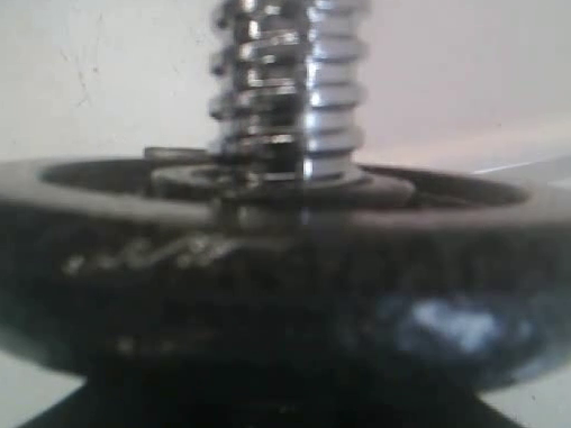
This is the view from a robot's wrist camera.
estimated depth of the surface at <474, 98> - 9.0 inches
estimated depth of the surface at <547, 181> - 8.7 inches
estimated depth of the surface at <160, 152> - 7.9 inches
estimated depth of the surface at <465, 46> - 9.3 inches
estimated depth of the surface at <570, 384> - 7.8 inches
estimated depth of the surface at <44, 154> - 7.9 inches
